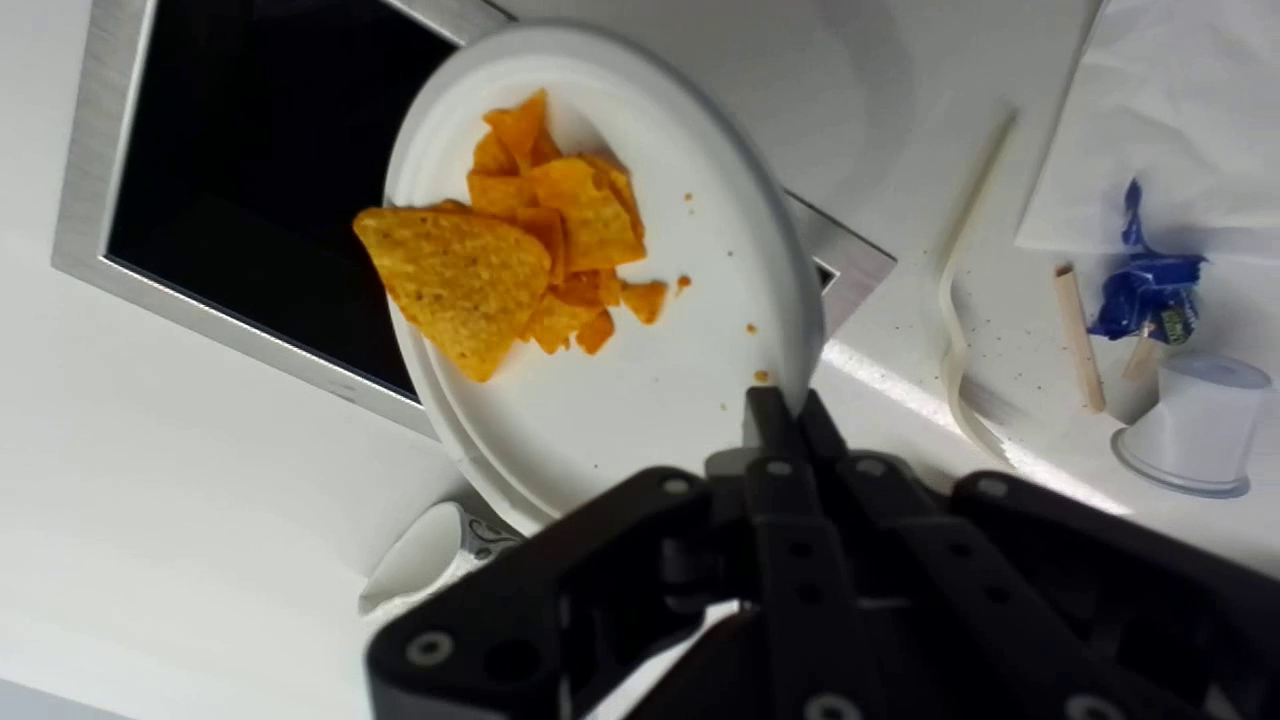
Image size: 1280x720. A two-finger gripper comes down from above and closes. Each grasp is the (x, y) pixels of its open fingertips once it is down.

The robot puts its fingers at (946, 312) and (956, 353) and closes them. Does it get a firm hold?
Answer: No

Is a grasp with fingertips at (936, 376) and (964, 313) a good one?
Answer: No

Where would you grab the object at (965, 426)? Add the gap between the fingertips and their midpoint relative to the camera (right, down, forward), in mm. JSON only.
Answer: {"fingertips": [[916, 348], [988, 332]], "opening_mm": 28, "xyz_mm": [126, -9, 302]}

